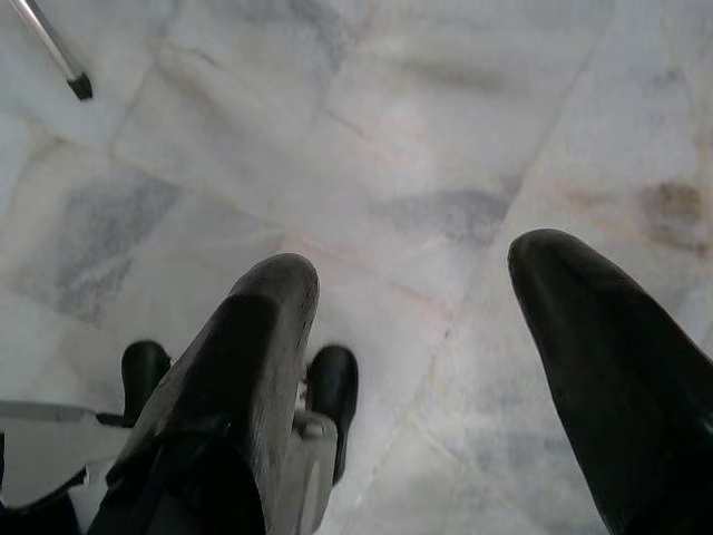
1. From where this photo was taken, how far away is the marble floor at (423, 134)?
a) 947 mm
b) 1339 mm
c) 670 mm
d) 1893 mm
c) 670 mm
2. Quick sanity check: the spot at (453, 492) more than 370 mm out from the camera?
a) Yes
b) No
a) Yes
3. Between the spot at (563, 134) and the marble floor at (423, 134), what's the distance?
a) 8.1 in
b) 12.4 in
a) 8.1 in
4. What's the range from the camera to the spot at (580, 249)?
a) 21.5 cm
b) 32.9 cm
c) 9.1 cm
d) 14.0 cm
c) 9.1 cm
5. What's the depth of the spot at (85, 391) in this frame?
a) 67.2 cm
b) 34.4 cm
a) 67.2 cm
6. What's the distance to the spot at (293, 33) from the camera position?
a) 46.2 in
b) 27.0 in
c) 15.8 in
b) 27.0 in
